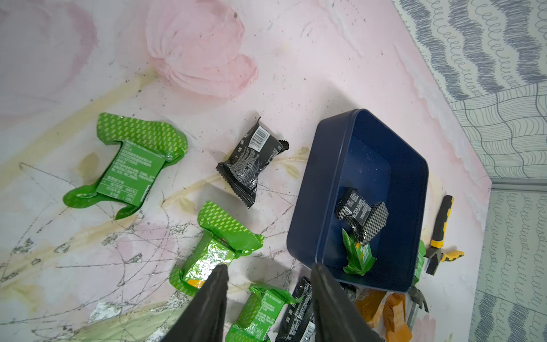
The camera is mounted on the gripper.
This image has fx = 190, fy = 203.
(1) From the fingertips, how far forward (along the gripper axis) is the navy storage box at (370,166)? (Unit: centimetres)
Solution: The along-axis distance from the fingertips to the navy storage box at (370,166) works out to 22.3 centimetres.
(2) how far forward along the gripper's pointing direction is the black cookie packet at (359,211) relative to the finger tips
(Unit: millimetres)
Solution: The forward distance from the fingertips along the tool axis to the black cookie packet at (359,211) is 153 millimetres.
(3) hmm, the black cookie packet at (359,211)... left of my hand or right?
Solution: Compared with the jaws, the black cookie packet at (359,211) is off to the right.
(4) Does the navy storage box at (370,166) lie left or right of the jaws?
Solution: The navy storage box at (370,166) lies to the gripper's right.
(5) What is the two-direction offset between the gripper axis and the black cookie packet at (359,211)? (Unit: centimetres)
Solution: In the tool frame, pointing the fingers straight at the black cookie packet at (359,211) calls for a shift of 12.8 centimetres to the right and 8.8 centimetres down.
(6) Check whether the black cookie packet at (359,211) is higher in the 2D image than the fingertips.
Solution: Yes.
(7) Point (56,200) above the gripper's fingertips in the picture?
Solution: Yes.
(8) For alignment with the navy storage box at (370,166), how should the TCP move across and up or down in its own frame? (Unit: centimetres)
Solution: To line the gripper up with the navy storage box at (370,166) in its own frame, it should move 16.8 centimetres to the right and 5.6 centimetres down.
